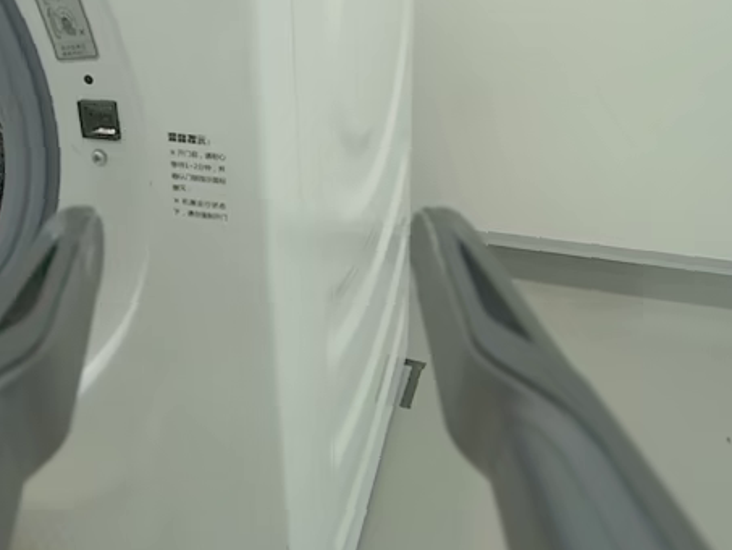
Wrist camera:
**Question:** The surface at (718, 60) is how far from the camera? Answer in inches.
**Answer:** I'd estimate 31.8 inches.

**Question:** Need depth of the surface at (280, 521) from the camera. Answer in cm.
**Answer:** The surface at (280, 521) sits about 46.7 centimeters away.

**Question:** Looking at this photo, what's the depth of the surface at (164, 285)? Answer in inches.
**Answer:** 15.9 inches.

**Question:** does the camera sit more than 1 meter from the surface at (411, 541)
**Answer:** no

